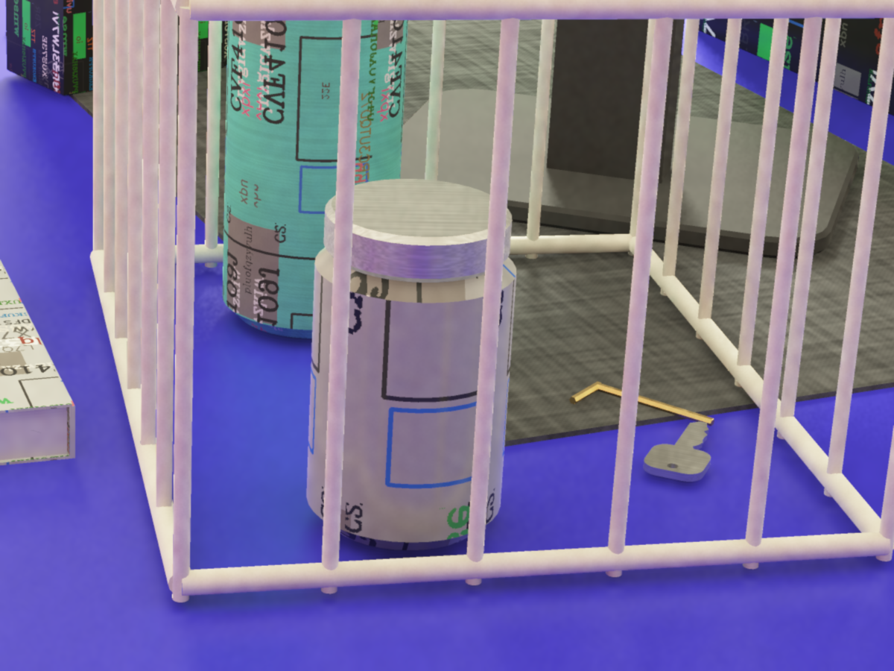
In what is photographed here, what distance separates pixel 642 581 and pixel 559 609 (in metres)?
0.035

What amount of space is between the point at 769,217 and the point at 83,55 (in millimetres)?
372

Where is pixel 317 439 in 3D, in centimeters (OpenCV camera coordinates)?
(-4.2, 3.4, 77.8)

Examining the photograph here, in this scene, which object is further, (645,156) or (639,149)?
(639,149)

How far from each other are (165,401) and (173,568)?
5.8 cm

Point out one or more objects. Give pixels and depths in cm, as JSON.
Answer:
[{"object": "hex key", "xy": [641, 402], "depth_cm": 89.9}]

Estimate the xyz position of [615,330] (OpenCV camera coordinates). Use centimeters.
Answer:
(6.8, -0.2, 96.8)

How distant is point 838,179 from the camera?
1134mm

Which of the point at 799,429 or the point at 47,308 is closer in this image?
the point at 799,429

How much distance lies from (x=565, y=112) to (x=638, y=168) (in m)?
0.089

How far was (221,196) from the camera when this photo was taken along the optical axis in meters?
1.094

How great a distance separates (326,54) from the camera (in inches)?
35.18

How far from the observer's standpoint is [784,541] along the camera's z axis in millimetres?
782

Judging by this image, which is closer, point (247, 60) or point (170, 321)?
point (170, 321)

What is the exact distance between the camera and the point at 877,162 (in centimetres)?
78.9

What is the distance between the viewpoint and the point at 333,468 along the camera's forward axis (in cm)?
73.4

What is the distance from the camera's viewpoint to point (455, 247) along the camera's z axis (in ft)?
2.427

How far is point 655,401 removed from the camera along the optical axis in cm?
89.7
